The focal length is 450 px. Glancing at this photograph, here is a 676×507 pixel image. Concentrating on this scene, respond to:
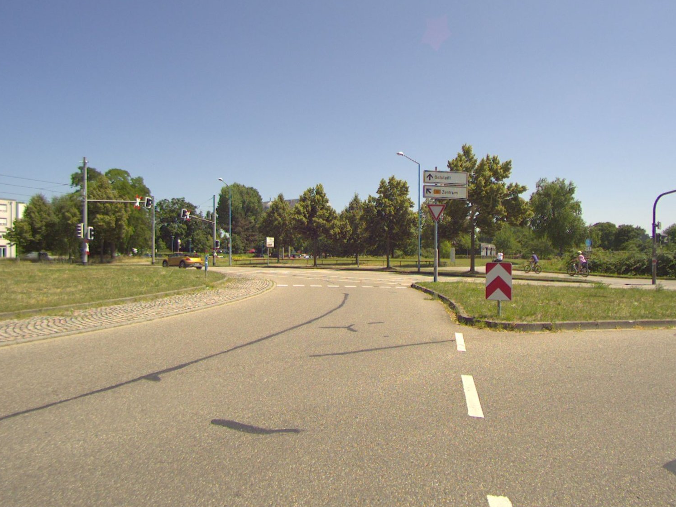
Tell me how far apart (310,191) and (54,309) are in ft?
146

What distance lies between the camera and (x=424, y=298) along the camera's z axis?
14.2 metres

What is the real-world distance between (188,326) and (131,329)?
0.99m

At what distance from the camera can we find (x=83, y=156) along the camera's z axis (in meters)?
35.3

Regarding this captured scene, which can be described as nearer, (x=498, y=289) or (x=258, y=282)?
(x=498, y=289)

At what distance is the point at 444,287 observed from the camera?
15938 mm

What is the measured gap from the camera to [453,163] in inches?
1454

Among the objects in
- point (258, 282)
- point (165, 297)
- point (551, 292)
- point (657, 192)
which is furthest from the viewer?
point (657, 192)

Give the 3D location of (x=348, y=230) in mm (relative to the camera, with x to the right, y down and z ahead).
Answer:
(1142, -2569, 51650)

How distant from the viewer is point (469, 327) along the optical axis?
878 cm

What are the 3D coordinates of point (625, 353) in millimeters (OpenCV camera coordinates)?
(4280, 1427, 6862)

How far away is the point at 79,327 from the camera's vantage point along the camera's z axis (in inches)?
302

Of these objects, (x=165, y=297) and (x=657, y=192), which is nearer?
(x=165, y=297)

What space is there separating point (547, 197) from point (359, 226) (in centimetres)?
2558

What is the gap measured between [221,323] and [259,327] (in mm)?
881

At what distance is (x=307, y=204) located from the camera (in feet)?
167

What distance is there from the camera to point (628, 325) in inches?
372

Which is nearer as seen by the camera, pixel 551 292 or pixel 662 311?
pixel 662 311

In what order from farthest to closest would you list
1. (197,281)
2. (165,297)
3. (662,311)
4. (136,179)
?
1. (136,179)
2. (197,281)
3. (165,297)
4. (662,311)

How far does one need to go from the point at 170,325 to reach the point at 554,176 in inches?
2468

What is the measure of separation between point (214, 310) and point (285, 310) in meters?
1.65

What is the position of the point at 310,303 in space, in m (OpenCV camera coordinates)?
(-0.76, 1.31, 12.13)

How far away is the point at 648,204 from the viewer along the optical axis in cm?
2864
